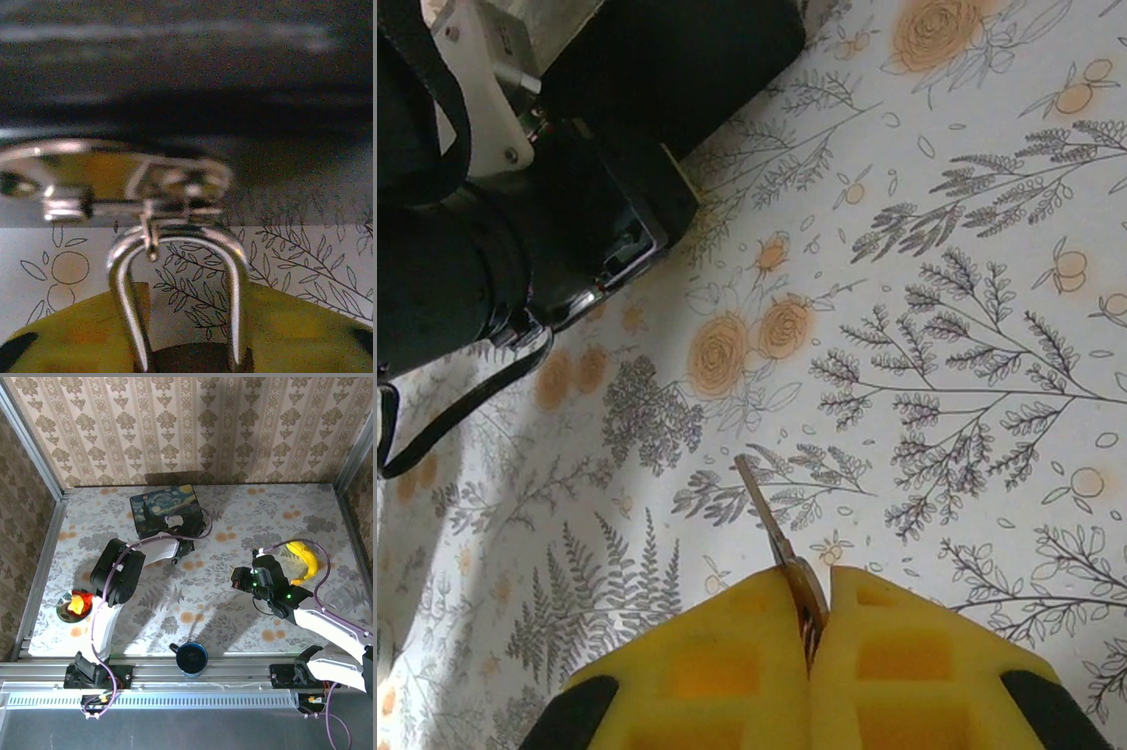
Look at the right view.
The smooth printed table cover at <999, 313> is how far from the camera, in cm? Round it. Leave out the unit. 20
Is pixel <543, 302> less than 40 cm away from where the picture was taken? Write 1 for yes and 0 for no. 1
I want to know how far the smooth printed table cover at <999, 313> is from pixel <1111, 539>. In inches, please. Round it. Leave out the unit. 3
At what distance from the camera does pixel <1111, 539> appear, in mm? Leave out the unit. 165
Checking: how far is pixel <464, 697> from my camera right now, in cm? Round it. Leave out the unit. 39
